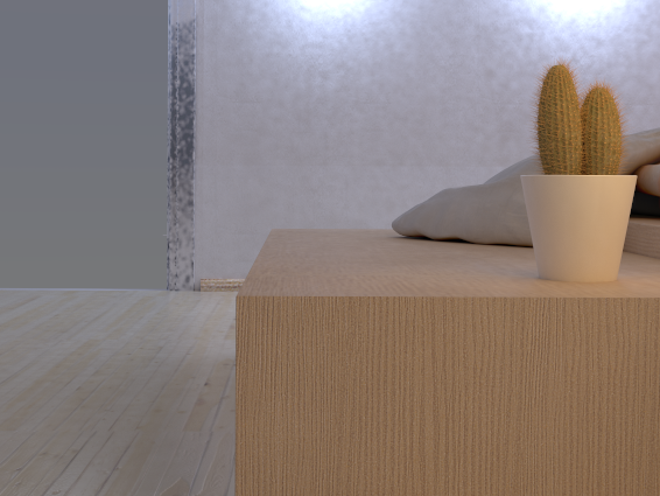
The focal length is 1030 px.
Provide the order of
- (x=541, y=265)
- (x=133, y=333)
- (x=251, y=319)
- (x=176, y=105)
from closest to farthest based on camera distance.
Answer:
(x=251, y=319)
(x=541, y=265)
(x=133, y=333)
(x=176, y=105)

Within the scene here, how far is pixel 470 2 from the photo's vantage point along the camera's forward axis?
12.8ft

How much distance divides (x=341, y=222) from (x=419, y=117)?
0.50 metres

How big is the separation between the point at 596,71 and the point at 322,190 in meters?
1.14

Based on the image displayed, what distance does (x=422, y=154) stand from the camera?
3.94m

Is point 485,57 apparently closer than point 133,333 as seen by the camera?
No

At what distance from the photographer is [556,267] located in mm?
1296

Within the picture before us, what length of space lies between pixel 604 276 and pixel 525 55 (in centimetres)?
278

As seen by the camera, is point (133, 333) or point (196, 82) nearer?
point (133, 333)

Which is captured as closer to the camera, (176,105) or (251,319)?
(251,319)

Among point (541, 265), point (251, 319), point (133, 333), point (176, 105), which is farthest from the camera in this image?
point (176, 105)

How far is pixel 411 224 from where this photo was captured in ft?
7.12

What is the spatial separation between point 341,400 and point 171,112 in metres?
2.93

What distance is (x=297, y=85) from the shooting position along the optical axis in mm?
3911

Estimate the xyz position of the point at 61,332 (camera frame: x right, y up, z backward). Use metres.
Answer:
(-0.75, -0.23, -2.89)

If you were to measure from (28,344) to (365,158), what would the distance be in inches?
65.7

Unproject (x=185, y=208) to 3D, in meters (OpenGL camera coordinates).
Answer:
(-0.55, 0.15, -3.92)

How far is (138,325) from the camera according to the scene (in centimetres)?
304

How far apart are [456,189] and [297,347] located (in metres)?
1.09

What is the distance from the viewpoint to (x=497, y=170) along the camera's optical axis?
395 centimetres

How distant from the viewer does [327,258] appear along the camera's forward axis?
64.4 inches

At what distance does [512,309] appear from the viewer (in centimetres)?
112

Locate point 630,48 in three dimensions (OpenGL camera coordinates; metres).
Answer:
(1.15, 0.76, -3.94)
